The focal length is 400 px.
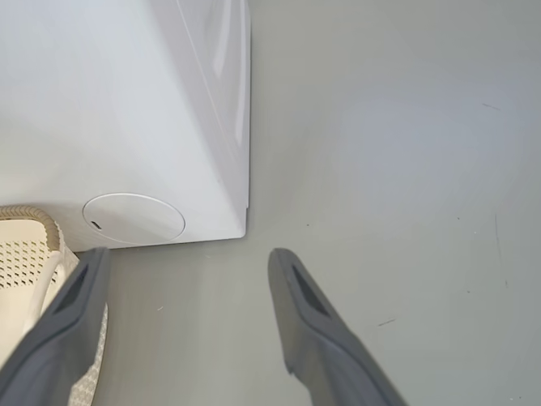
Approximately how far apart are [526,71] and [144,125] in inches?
18.36

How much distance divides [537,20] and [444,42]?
4.37 inches

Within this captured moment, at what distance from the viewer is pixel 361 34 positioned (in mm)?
609

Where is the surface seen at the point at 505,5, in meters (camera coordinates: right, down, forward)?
(0.310, -0.266, 0.595)

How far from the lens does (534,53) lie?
0.54 metres

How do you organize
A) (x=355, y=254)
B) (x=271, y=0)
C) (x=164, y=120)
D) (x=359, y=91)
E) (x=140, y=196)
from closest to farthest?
(x=164, y=120) < (x=140, y=196) < (x=355, y=254) < (x=359, y=91) < (x=271, y=0)

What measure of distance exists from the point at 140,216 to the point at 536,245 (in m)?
0.36

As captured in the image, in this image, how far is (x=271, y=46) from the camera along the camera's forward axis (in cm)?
62.6

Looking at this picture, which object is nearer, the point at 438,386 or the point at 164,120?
the point at 164,120

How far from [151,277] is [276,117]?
0.27 metres

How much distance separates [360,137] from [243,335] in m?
0.27

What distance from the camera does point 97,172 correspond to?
12.55 inches

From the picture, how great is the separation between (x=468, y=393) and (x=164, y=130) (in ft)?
1.02

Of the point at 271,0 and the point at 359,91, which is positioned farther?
the point at 271,0

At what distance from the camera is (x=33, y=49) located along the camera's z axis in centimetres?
21.3

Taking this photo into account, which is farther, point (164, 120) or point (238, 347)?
point (238, 347)

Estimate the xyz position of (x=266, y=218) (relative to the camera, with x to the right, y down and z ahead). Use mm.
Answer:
(-5, 17, 462)

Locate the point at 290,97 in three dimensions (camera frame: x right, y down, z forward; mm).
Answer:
(26, -145, 561)

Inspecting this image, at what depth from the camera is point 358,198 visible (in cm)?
46.0

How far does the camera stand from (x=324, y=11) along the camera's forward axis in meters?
0.65

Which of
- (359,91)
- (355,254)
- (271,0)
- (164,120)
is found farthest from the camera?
(271,0)

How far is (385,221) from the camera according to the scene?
441 mm

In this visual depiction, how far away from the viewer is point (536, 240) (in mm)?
412
